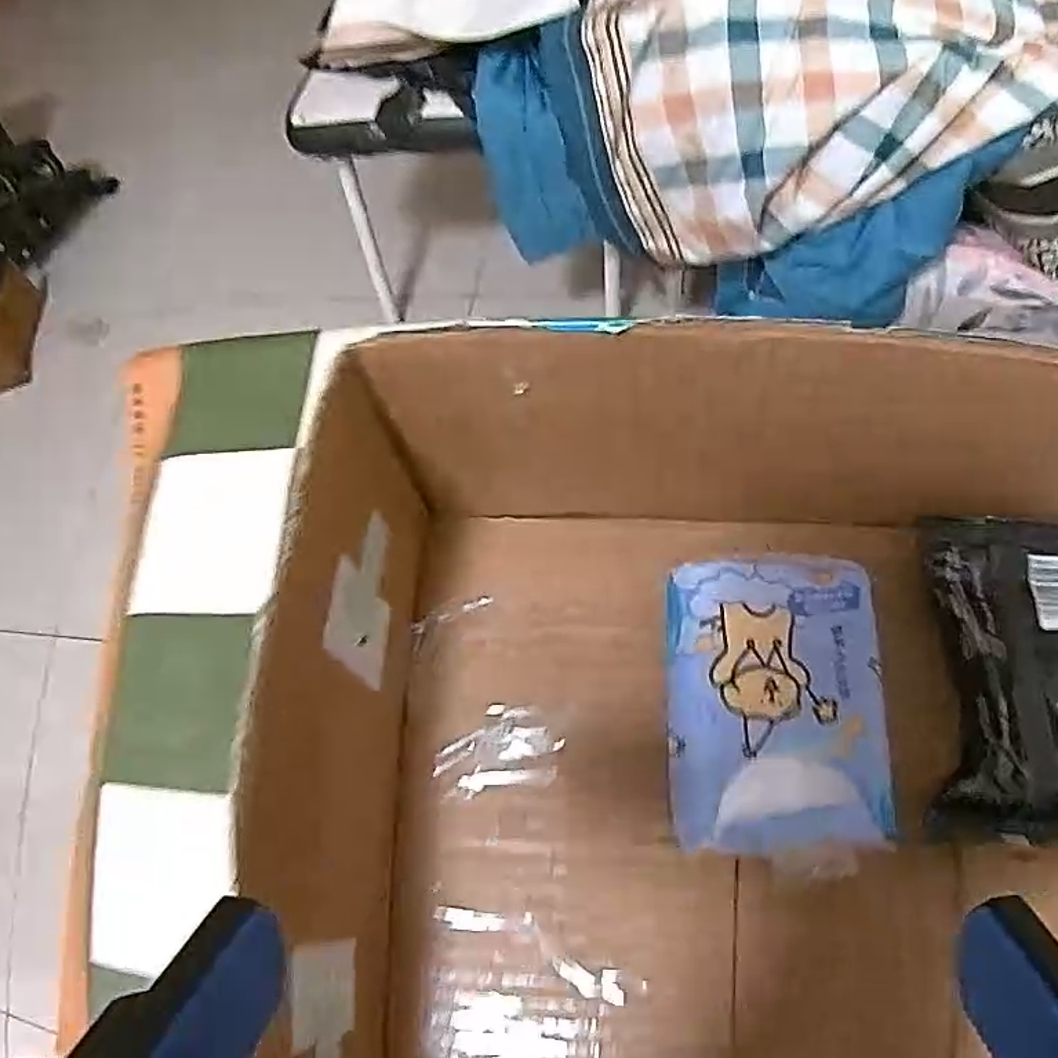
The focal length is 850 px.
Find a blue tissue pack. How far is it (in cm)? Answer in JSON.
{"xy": [777, 719], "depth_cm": 25.7}
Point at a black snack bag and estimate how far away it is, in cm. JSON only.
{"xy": [1031, 677], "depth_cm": 26.9}
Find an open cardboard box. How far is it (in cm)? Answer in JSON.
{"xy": [333, 686], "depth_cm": 24.1}
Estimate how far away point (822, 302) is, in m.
0.84
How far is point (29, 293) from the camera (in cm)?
127.3
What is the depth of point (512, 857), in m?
0.29
